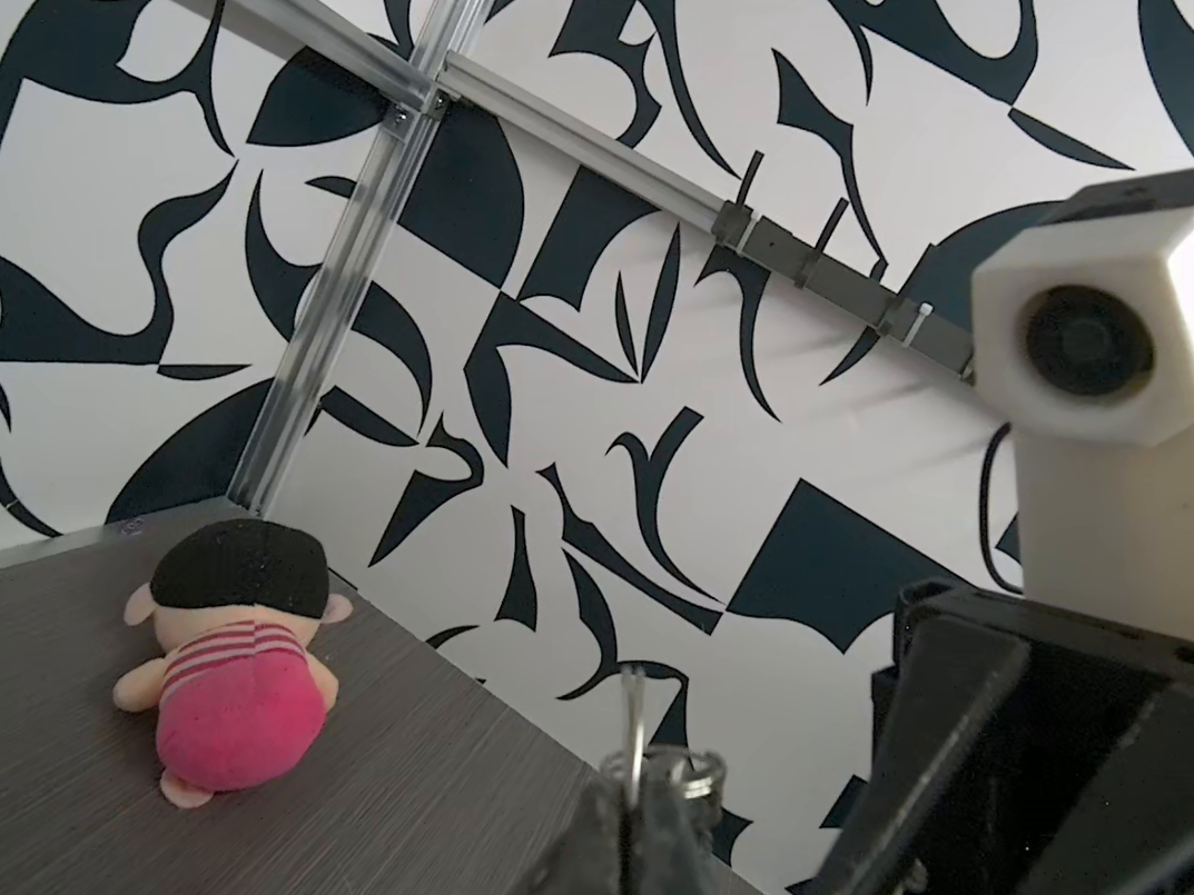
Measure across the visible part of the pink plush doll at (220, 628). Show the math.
Physical span ≈ 17.0 cm
Endpoints: (177, 544), (291, 767)
Apparent span = √((291 − 177)² + (767 − 544)²) = 250 px
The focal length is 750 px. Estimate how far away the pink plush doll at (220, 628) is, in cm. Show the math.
Distance = focal length × physical span / apparent span = 750 × 17.0 / 250 = 51.0 cm
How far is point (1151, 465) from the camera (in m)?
0.129
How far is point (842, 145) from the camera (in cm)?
64.1
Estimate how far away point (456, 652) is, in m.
0.757
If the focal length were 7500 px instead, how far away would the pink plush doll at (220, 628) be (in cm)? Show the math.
Distance = focal length × physical span / apparent span = 7500 × 17.0 / 250 = 510.0 cm
